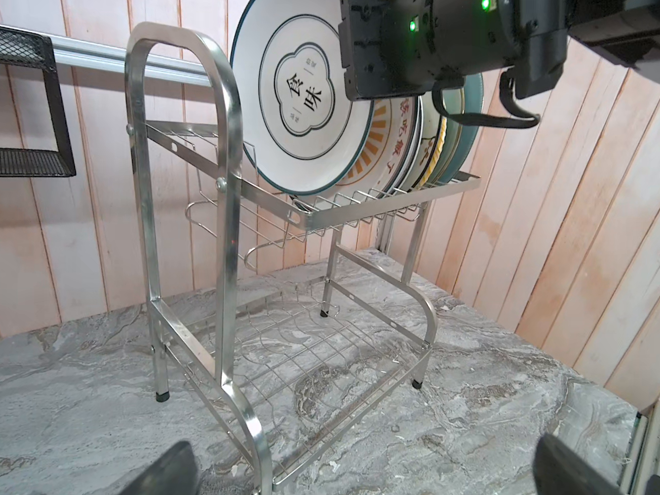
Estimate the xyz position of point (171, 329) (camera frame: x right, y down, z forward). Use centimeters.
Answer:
(-16.6, 8.3, 37.8)

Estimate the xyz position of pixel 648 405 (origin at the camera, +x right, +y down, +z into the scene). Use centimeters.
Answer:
(63.6, 29.5, 60.4)

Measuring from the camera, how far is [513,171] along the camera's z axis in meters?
0.757

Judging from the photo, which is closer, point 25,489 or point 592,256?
point 25,489

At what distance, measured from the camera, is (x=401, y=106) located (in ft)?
1.089

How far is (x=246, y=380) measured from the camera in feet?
1.717

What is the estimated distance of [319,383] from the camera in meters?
0.533

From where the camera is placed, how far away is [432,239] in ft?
3.108

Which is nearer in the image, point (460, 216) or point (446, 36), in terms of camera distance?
point (446, 36)

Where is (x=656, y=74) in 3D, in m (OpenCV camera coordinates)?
(0.194, -0.096, 0.186)

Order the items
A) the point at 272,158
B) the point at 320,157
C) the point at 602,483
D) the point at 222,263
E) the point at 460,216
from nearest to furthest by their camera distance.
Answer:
1. the point at 602,483
2. the point at 222,263
3. the point at 320,157
4. the point at 272,158
5. the point at 460,216

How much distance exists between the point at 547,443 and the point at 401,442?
0.432m

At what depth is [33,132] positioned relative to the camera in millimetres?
517

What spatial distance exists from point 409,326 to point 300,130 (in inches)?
18.14

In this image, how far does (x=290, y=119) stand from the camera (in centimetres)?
39.0

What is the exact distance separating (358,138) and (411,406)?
38.9cm

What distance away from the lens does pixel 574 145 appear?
66.0 centimetres

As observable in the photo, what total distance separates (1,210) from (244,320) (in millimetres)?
366

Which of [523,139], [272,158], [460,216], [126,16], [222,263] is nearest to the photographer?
[222,263]

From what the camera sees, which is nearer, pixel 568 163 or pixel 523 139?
pixel 568 163

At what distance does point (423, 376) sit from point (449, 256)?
45.3cm

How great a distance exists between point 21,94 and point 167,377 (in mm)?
401

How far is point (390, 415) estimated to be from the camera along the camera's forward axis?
0.493 meters
